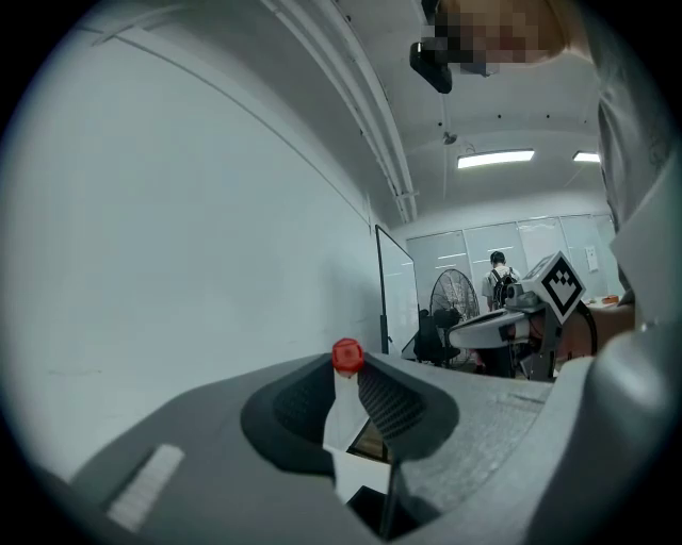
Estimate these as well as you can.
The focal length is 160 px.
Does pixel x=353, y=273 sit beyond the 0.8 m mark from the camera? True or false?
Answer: true
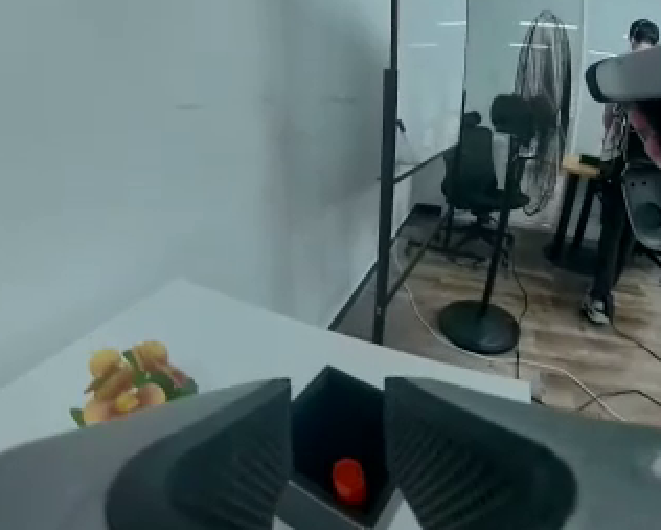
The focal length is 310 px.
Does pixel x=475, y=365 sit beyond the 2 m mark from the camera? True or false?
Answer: false
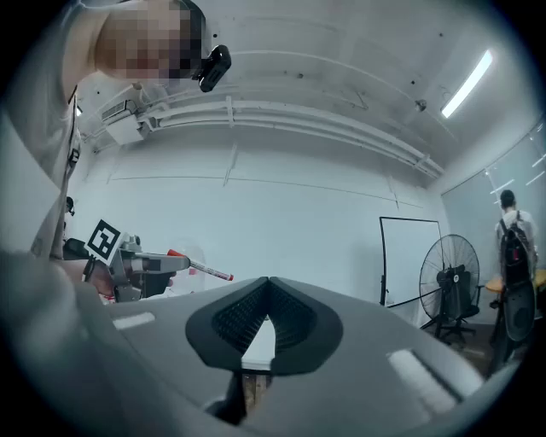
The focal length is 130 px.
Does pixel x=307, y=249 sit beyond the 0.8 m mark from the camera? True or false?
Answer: true
